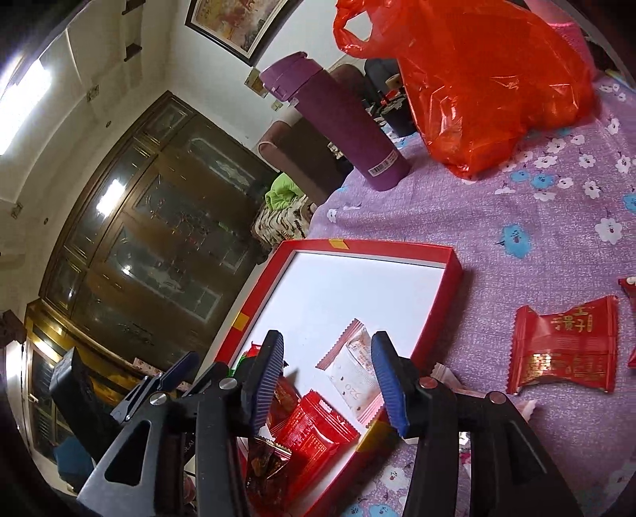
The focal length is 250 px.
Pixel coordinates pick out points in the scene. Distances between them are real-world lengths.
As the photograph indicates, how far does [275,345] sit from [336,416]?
0.349ft

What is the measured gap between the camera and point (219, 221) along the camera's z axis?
9.478 ft

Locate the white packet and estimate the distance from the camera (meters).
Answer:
(356, 378), 0.163 meters

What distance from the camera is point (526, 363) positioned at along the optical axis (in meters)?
0.092

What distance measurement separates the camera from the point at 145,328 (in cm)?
241.5

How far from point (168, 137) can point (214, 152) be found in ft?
2.305

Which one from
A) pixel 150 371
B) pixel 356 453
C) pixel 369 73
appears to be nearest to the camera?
pixel 356 453

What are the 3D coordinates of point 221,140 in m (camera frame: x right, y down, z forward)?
(-1.393, -1.805, 2.751)

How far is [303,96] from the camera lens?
22.4cm

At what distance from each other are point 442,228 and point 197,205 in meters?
3.144

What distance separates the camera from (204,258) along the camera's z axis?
111.03 inches

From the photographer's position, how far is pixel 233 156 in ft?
9.431

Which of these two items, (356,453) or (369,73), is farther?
(369,73)

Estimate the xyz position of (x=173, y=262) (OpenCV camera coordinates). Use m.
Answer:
(-1.857, -0.146, 2.596)

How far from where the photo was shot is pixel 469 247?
6.80 inches

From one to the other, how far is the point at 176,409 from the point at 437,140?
289 mm

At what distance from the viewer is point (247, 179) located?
302.8 centimetres

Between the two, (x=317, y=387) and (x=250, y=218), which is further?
(x=250, y=218)
